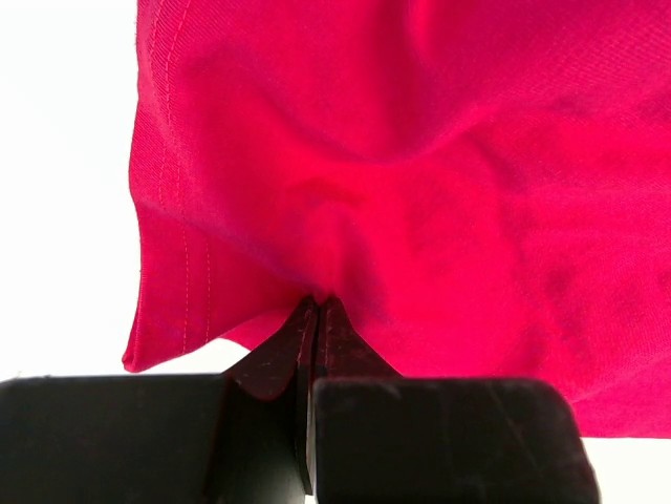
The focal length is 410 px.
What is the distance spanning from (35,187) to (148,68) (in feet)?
0.182

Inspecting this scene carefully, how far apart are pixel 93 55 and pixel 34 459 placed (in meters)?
0.108

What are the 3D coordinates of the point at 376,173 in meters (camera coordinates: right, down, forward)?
(0.011, -0.025, 0.121)

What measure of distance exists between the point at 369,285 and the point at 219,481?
0.104 meters

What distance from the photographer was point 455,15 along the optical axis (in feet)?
0.311

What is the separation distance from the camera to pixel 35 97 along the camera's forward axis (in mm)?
109

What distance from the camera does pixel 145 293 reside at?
13.1cm

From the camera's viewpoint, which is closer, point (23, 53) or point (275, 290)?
point (23, 53)

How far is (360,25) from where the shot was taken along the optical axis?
9.8 cm

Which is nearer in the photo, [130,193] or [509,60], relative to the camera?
[509,60]

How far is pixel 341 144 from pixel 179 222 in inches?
2.14

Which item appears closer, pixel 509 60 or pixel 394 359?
pixel 509 60

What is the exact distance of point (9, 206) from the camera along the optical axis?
0.407ft

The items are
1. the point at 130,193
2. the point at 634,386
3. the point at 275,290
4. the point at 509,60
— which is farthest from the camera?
the point at 634,386

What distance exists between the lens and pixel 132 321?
0.147 meters

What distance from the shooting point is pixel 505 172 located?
0.385 ft

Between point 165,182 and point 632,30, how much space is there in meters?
0.123

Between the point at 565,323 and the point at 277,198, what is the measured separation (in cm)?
10.9

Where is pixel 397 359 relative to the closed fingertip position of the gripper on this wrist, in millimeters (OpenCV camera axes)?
(29, 23, 8)

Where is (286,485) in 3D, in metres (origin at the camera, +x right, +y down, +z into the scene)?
(-0.009, 0.039, 0.069)

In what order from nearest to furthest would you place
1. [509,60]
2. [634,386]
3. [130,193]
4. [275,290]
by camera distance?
[509,60] → [130,193] → [275,290] → [634,386]

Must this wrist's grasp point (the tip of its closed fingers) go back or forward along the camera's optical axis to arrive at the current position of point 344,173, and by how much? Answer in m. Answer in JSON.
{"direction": "back", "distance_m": 0.029}

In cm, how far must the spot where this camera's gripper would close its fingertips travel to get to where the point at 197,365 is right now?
6.1

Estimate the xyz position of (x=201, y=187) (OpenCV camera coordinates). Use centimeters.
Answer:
(-3.9, -2.0, 11.5)

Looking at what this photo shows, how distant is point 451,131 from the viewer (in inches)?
4.30

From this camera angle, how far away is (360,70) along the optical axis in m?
0.104

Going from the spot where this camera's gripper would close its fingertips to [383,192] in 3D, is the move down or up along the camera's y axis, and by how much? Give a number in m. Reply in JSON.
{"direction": "up", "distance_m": 0.036}
